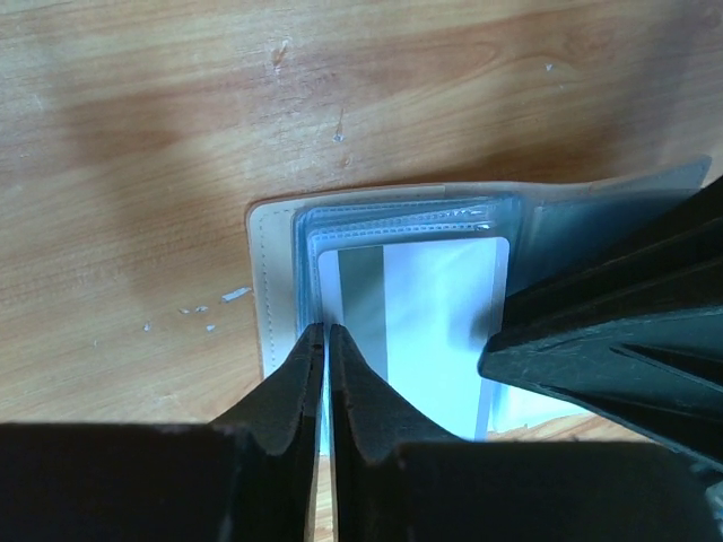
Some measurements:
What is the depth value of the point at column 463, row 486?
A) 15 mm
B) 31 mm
B
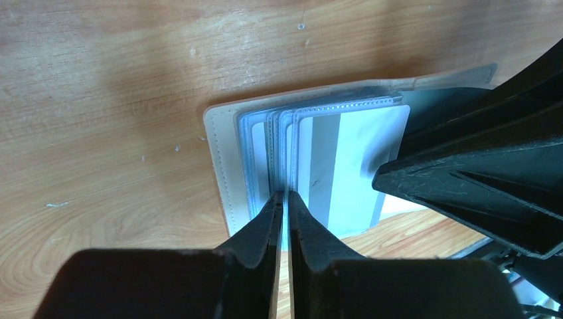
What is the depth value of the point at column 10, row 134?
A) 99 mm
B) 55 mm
A
